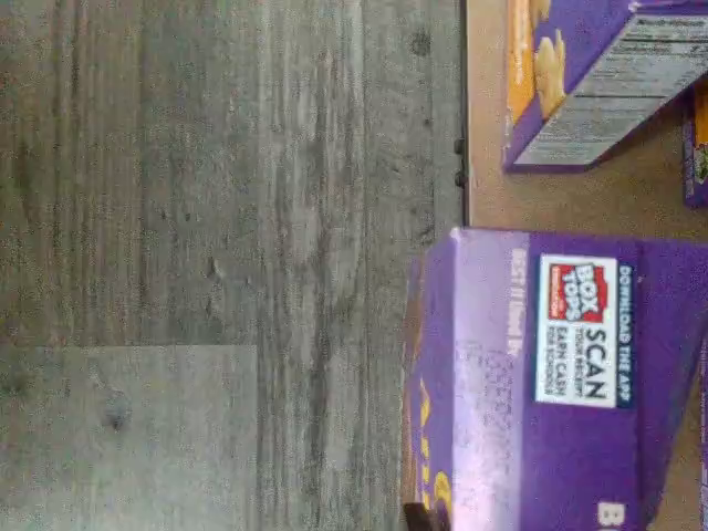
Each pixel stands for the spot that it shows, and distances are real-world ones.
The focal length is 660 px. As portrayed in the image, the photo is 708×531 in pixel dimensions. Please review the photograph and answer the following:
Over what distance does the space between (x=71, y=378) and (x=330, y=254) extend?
19.5 cm

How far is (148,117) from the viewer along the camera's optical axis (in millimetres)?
470

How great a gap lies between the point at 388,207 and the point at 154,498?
25.2 cm

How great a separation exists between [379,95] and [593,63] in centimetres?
25.1

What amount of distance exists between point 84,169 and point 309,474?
0.856ft

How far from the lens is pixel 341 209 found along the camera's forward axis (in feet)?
1.519

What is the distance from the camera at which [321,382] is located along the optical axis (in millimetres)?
454

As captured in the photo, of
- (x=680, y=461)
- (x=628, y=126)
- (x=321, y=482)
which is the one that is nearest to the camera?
(x=628, y=126)

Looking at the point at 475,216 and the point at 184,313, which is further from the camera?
the point at 184,313

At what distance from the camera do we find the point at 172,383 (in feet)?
1.493

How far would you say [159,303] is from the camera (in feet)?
1.507

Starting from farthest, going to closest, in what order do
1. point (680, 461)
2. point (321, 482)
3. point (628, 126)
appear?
point (321, 482)
point (680, 461)
point (628, 126)

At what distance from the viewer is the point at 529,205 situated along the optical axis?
390mm

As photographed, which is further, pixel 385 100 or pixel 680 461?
pixel 385 100

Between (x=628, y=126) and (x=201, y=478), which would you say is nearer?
(x=628, y=126)

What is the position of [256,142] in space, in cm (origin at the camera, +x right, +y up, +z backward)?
(-7.5, 9.5, -46.7)

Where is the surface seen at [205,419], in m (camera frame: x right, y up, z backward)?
(-0.107, -0.096, -0.453)

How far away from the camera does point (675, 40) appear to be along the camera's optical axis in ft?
0.696

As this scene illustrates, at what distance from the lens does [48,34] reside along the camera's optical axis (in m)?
0.475

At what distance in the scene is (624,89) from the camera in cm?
25.5

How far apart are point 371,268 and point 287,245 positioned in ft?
0.199

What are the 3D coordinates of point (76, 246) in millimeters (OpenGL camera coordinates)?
(-198, 22, -463)

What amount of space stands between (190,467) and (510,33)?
337mm
